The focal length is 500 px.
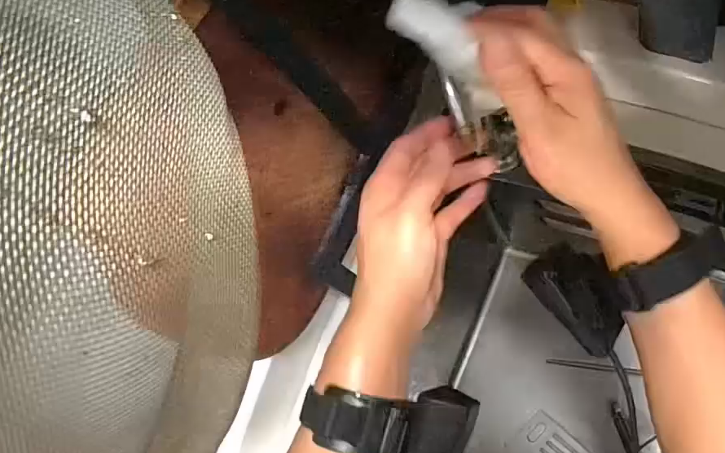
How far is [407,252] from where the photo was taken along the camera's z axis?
274mm

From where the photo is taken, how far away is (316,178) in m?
0.374

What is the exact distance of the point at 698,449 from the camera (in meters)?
0.211

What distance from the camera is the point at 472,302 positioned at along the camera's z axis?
24.62 inches

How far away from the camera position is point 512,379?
586mm

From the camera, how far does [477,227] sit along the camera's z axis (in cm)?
64.9

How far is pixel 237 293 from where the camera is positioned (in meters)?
0.145

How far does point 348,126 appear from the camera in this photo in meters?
0.390
